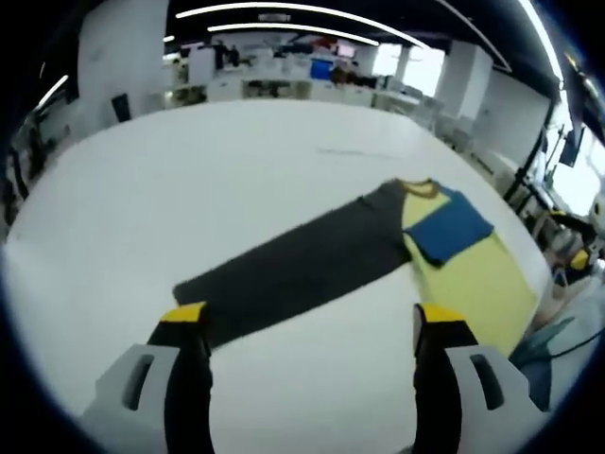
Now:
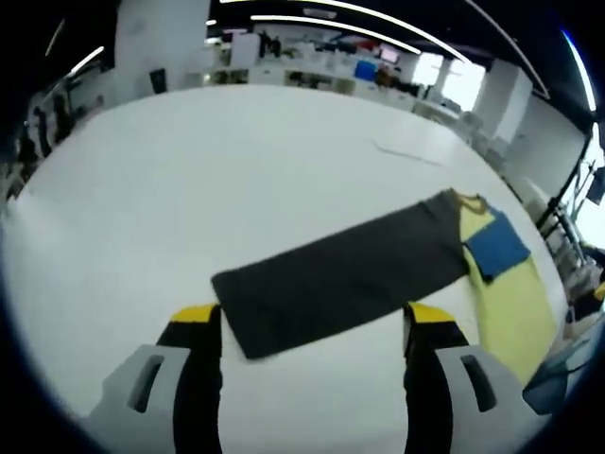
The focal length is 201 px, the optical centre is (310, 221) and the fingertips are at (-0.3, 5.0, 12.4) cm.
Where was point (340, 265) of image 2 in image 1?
[278, 266]
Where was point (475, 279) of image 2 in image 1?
[419, 265]
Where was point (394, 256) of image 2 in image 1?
[327, 253]
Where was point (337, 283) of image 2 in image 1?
[274, 281]
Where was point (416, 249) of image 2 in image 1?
[350, 243]
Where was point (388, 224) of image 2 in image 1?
[324, 224]
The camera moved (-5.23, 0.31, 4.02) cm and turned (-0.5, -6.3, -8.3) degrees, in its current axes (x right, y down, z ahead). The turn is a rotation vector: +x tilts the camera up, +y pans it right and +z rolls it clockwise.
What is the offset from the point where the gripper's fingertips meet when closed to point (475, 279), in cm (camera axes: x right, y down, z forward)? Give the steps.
In image 1: (419, 265)
Lens distortion: too large to triangulate
Estimated depth ≈ 20.4 cm
Right of the camera ≈ 23.5 cm
Down from the camera ≈ 8.2 cm
From the fingertips = (right, down, depth) - fingertips = (23.5, 8.2, 20.4) - (-0.3, 5.0, 12.4) = (23.8, 3.2, 8.0) cm
If I closed now, would that point be between the fingertips? no
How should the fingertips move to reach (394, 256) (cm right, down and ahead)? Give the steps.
In image 1: (327, 253)
Lens distortion: too large to triangulate
Estimated depth ≈ 22.1 cm
Right of the camera ≈ 10.0 cm
Down from the camera ≈ 4.2 cm
From the fingertips = (right, down, depth) - fingertips = (10.0, 4.2, 22.1) - (-0.3, 5.0, 12.4) = (10.3, -0.8, 9.7) cm
If I closed now, would that point be between the fingertips? no
